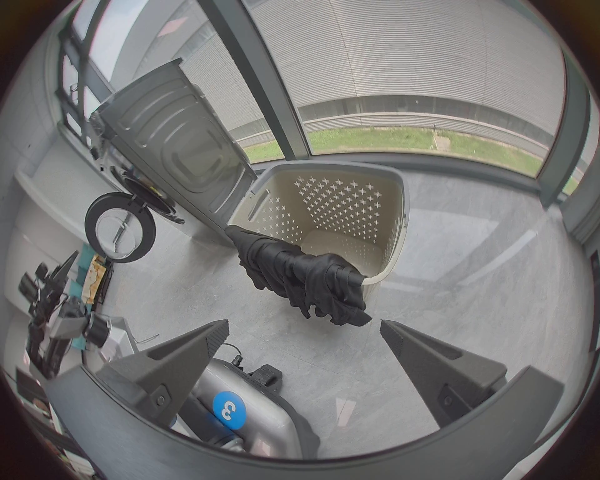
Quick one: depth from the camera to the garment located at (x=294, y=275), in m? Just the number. 0.327
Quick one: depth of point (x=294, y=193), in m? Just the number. 0.524
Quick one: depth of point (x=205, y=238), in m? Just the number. 0.874
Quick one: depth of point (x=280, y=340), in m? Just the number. 0.539
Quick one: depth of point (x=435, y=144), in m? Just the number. 0.578
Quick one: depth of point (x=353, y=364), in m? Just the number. 0.421
